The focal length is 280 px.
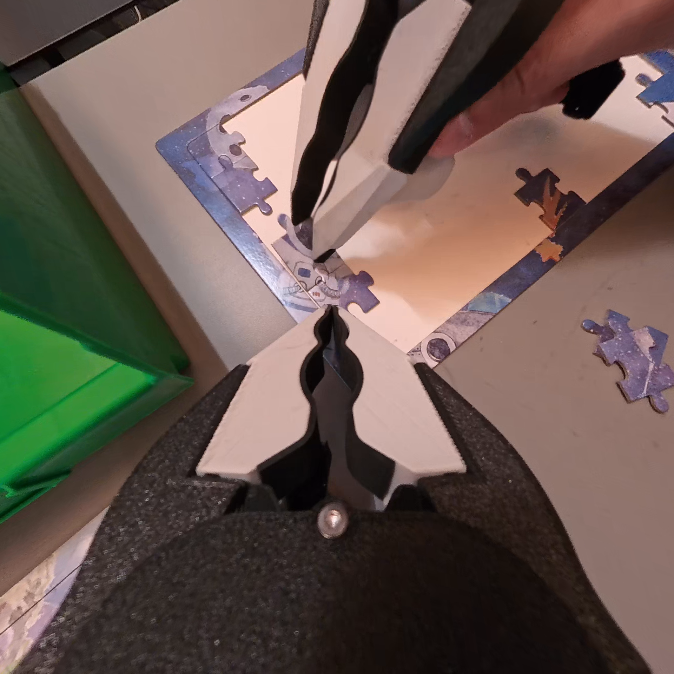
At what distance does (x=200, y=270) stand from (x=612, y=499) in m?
0.24

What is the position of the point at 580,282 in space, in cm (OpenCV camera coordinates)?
(13.6, -3.0, 15.7)

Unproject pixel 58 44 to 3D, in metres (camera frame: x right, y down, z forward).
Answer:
(-0.197, -0.207, 0.200)

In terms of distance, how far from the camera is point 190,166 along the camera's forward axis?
0.580ft

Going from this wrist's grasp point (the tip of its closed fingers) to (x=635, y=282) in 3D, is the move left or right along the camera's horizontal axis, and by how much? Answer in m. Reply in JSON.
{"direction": "right", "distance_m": 0.166}

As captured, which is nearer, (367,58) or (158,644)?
(158,644)

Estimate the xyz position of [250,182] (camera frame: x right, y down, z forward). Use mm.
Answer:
(-53, -95, 174)

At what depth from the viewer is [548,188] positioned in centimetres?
16.9

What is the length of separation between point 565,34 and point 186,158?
0.19 meters

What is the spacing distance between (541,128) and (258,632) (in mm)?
261

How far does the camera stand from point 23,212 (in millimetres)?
85

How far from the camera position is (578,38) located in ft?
0.29

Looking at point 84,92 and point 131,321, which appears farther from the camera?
point 84,92

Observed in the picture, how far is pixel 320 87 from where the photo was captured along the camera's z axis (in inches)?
4.65

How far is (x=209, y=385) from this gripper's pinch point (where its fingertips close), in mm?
79

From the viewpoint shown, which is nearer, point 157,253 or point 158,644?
point 158,644

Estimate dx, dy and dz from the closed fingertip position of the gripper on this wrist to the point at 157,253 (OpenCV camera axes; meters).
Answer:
(-0.105, -0.034, 0.013)

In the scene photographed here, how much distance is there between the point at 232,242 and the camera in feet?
0.55

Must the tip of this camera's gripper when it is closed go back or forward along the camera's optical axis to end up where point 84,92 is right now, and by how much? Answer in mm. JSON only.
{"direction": "forward", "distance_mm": 37}

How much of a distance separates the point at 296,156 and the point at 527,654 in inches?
6.61

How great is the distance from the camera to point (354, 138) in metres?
0.11

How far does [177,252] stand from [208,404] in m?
0.12

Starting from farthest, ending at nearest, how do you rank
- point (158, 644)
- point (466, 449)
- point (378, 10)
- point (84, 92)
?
point (84, 92) > point (378, 10) > point (466, 449) > point (158, 644)

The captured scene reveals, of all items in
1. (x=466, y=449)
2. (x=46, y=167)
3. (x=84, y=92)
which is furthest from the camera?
(x=84, y=92)

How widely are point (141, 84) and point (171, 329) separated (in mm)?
174

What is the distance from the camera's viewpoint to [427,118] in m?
0.09

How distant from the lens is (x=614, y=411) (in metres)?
0.14
